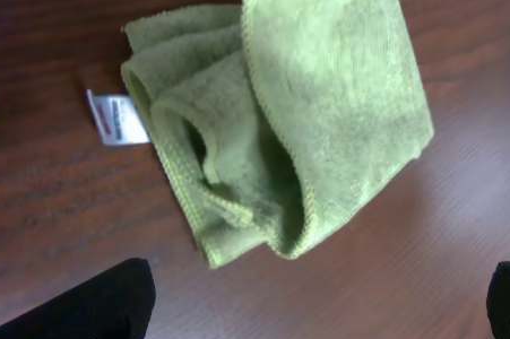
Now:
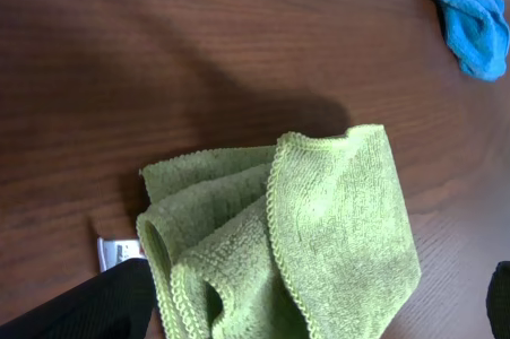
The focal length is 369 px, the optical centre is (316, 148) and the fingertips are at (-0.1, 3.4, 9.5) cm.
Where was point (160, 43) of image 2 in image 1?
out of view
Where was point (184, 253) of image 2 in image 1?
[162, 93]
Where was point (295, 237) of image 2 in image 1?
[284, 85]
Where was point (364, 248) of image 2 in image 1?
[367, 104]
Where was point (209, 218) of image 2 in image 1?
[194, 68]
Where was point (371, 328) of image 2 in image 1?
[372, 177]
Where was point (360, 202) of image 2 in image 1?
[360, 55]
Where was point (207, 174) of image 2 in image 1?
[192, 29]
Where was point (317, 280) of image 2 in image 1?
[311, 129]
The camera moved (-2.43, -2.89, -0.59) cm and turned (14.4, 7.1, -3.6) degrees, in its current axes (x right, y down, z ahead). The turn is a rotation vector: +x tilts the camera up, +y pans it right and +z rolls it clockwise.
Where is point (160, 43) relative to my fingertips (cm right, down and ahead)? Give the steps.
Match in image 1: out of view, so can't triangulate
Depth by eye ~ 18.8 cm
Right of the camera ~ -8.1 cm
Down from the camera ~ -5.4 cm
Offset = (right, down, depth) - fingertips = (-8.1, -5.4, 18.8) - (-0.1, 3.4, 9.5) = (-8.0, -8.8, 9.3) cm
Would closing now pinch that exact spot? no
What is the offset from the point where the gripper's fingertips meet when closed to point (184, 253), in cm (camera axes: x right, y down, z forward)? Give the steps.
Match in image 1: (162, 93)
Lens distortion: small
With the camera's turn undone = (162, 93) rotated by (-14.4, -7.1, 3.6) degrees = (108, 174)
Disparity in y = 174 - 253 = -79 px
Pixels from centre = 174 - 148 = 26 px
Depth = (focal length * move down - pixels from centre * move ahead) / disparity = (369 * (-2.89) - 26 * (-0.59)) / (-79) = (-1066.41 - (-15.34)) / (-79) = -1051.07 / (-79) = 13.3 cm
Right of the camera = (x - centre x) * depth / focal length = (184 - 316) * 13.3 / 369 = -4.8 cm
Down from the camera = (y - centre y) * depth / focal length = (253 - 148) * 13.3 / 369 = 3.8 cm
Offset = (right, down, depth) - fingertips = (-4.8, 3.8, 13.3) - (-0.1, 3.4, 9.5) = (-4.7, 0.4, 3.8) cm
Would closing now pinch that exact spot? no
